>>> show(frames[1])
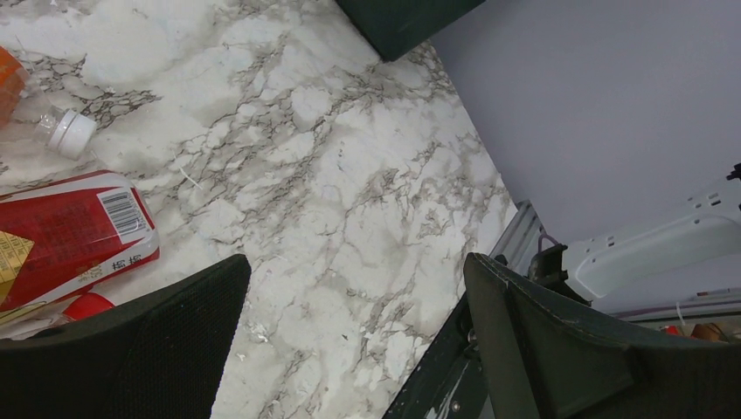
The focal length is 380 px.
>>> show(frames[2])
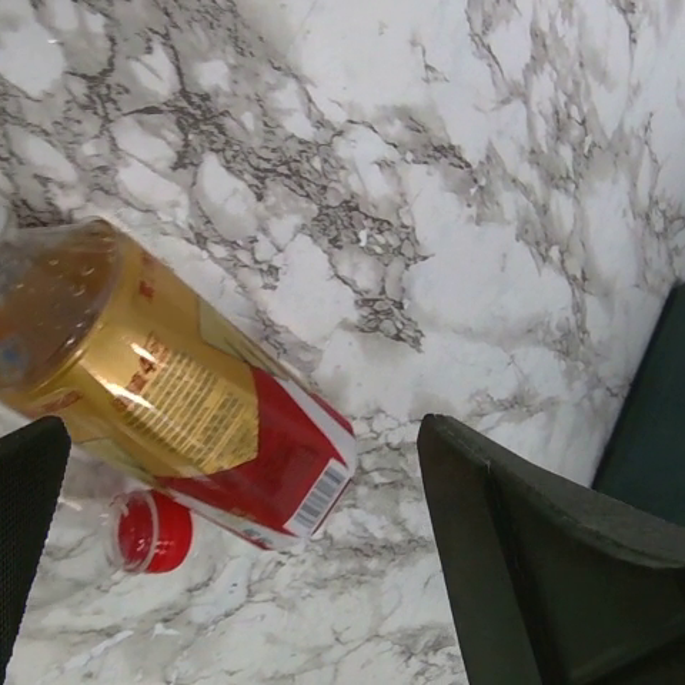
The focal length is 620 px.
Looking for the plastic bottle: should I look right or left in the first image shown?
left
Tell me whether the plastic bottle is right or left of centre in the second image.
left
